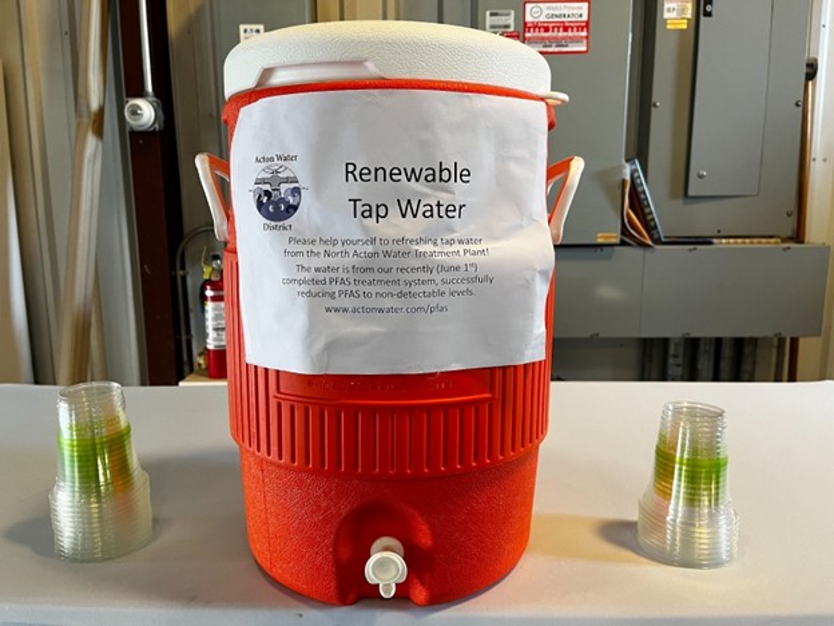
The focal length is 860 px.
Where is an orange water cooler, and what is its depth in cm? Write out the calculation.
Location: (377, 419)
Endpoints: (369, 22), (389, 595)
Size in pixels = sqrt((389 - 369)**2 + (595 - 22)**2) = 573 px
True size ~ 49.0 cm
Depth = focal length * true size / size in pixels = 860 * 49.0 / 573 = 73.5 cm
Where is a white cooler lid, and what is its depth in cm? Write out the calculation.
Location: (386, 56)
Endpoints: (229, 54), (547, 64)
Size in pixels = sqrt((547 - 229)**2 + (64 - 54)**2) = 318 px
True size ~ 25.7 cm
Depth = focal length * true size / size in pixels = 860 * 25.7 / 318 = 69.5 cm
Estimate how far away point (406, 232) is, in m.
0.704
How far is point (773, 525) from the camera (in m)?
0.902
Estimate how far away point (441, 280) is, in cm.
71.0
